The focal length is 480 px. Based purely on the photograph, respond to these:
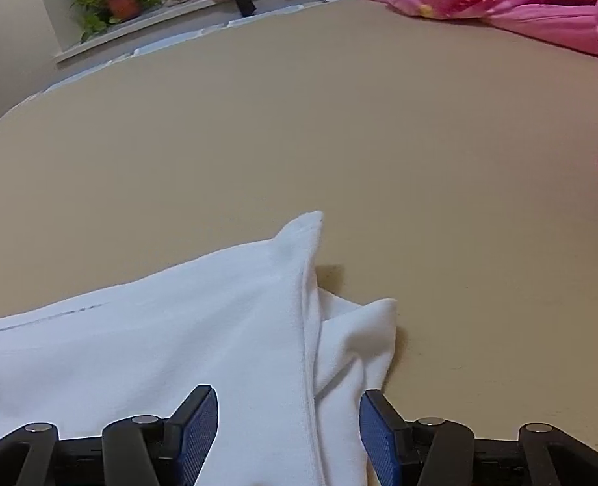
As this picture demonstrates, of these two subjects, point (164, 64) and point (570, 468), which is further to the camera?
point (164, 64)

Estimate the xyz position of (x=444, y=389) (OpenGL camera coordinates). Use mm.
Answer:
(80, -79, -252)

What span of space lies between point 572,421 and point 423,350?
98 mm

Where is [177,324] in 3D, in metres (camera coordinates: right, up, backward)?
(-0.074, -0.049, -0.289)

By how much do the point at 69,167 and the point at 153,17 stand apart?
1.476 metres

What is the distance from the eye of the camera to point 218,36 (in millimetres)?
1248

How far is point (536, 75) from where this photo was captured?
0.611 meters

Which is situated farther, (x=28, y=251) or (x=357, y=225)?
(x=28, y=251)

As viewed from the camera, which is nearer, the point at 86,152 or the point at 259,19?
the point at 86,152

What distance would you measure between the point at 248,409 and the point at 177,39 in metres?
1.378

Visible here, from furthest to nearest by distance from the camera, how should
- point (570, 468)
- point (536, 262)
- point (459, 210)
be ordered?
point (459, 210) > point (536, 262) > point (570, 468)

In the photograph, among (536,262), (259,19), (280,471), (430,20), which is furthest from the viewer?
(259,19)

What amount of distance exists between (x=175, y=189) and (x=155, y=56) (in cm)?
88.8

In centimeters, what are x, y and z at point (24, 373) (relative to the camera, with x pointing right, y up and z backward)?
(-18.0, -8.3, -27.7)

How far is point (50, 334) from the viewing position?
1.056ft

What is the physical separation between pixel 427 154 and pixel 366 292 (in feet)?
0.674

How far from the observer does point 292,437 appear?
0.669ft

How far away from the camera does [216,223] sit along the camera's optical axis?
43.9 cm

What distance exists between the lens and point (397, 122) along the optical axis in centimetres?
54.9

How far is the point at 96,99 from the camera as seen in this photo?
3.314ft

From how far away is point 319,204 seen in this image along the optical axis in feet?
1.409

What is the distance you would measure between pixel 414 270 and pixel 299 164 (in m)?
0.214

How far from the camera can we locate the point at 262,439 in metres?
0.207
